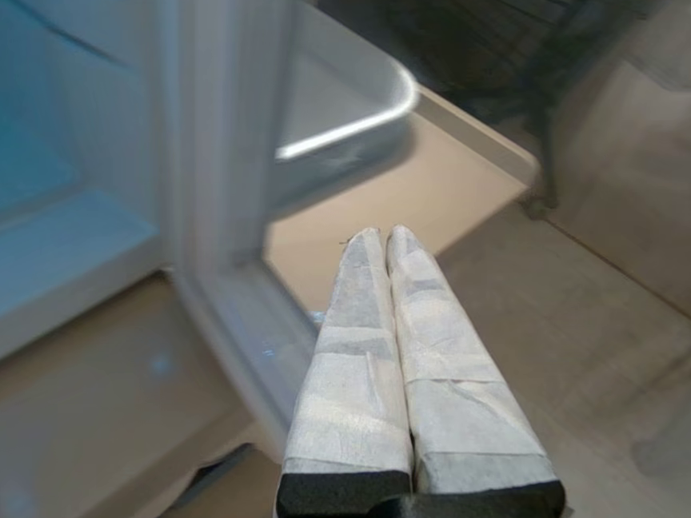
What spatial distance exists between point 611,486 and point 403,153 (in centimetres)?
129.1

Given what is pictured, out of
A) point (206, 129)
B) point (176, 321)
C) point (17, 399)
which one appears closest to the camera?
point (206, 129)

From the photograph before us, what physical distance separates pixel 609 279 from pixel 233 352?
196.1cm

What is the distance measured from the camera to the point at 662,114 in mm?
1569

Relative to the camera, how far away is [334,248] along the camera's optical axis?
19.28 inches

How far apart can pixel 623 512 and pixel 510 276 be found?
0.794 m

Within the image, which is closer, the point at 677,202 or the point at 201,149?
the point at 201,149

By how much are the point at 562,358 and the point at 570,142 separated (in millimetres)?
731

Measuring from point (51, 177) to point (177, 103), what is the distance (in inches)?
7.56

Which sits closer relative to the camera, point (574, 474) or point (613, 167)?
point (574, 474)

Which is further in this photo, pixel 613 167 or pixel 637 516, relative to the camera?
pixel 613 167

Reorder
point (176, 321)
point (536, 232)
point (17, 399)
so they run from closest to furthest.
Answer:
point (17, 399) → point (176, 321) → point (536, 232)

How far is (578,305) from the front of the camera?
72.82 inches

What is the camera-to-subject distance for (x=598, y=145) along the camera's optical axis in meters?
1.739

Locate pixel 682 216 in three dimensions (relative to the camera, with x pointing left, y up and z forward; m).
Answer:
(-1.070, 0.135, 1.663)

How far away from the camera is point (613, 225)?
72.15 inches

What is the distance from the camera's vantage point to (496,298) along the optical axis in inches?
69.23

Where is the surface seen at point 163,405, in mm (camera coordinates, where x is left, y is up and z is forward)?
(124, -100, 349)

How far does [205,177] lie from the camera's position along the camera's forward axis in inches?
11.41

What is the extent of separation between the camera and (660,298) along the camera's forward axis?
78.19 inches

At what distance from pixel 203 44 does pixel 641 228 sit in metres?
1.864

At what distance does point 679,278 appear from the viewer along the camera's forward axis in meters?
1.761

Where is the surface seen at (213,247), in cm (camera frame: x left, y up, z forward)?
(8.3, 0.7, 32.8)
